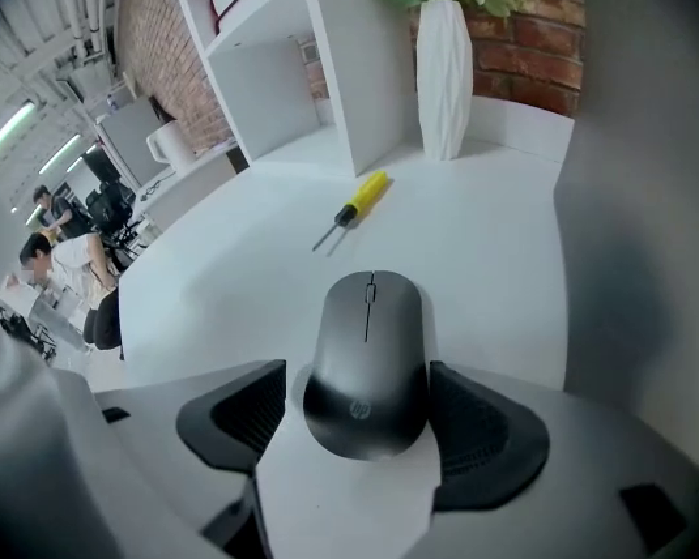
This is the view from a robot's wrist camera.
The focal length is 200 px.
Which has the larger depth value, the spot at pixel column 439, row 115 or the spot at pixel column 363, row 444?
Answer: spot at pixel column 439, row 115
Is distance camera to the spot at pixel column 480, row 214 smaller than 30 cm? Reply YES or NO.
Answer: YES
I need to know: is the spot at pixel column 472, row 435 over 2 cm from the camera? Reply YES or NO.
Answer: YES
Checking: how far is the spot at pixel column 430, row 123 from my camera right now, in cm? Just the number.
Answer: 20.4
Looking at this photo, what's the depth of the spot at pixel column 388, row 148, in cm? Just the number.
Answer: 27.8
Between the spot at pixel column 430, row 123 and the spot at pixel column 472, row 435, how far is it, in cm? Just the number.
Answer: 30.6
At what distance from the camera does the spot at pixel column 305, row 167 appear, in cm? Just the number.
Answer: 28.2
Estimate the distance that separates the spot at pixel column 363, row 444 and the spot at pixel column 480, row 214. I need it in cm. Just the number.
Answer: 20.4
